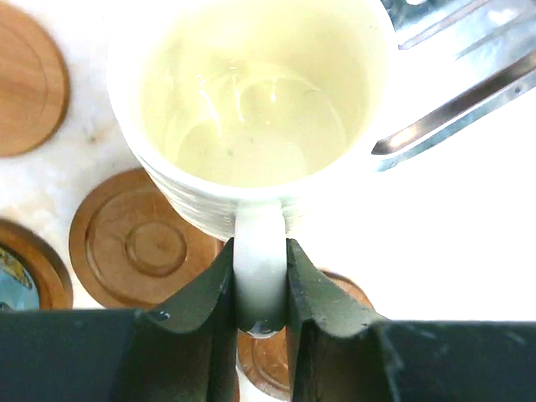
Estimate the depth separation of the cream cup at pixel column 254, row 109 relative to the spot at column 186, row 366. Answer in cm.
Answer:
12.8 cm
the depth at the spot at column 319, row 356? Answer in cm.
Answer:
6.8 cm
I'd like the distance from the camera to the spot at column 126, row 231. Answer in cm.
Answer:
23.6 cm
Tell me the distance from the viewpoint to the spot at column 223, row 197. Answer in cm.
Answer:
11.6 cm
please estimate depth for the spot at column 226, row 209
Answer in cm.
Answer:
12.3 cm
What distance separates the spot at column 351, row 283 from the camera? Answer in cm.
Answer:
26.9 cm
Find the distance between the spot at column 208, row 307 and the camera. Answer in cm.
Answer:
8.0 cm
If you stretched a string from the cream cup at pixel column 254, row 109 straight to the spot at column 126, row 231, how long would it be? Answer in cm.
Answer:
12.3 cm
